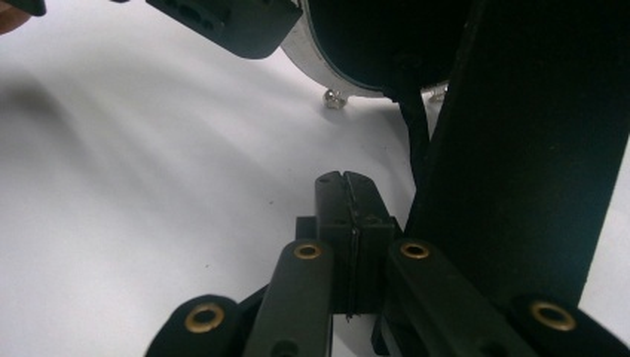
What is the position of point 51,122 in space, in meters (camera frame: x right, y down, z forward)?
(-0.124, -0.027, 0.151)

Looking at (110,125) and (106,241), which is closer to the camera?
(106,241)

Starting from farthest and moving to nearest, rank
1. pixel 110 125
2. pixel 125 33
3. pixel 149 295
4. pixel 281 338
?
1. pixel 125 33
2. pixel 110 125
3. pixel 149 295
4. pixel 281 338

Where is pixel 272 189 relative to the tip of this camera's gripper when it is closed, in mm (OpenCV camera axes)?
(-26, -4, 23)

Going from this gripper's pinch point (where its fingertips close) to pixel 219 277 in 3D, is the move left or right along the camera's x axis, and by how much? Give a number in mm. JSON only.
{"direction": "left", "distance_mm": 42}

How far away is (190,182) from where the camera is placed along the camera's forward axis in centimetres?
13.6

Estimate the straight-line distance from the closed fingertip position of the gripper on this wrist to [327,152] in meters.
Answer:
0.041

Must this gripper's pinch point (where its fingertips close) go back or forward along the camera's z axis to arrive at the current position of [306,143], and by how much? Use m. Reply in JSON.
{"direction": "forward", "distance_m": 0.038}

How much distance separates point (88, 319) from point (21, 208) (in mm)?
57

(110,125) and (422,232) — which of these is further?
(110,125)

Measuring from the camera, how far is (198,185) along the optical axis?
0.443 ft

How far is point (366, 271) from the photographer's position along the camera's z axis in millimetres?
77

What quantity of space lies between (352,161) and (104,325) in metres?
0.110

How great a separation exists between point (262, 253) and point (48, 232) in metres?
0.081

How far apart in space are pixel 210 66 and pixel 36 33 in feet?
0.359

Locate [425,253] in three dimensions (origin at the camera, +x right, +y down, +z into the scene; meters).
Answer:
(0.024, 0.016, 0.068)

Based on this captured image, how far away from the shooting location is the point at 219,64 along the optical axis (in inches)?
7.11

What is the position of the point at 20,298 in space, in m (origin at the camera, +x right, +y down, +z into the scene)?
(-0.097, 0.039, 0.106)

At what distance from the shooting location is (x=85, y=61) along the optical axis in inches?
6.97

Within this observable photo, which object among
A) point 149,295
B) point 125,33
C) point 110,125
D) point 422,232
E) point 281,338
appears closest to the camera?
point 281,338

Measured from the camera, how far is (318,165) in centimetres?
14.3

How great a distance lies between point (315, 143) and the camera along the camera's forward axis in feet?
0.495

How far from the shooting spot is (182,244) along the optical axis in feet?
0.393

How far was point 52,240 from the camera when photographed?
11.8cm

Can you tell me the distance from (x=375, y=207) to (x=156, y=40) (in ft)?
0.582

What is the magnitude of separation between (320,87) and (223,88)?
0.051m

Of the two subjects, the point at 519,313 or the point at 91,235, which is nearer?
the point at 519,313
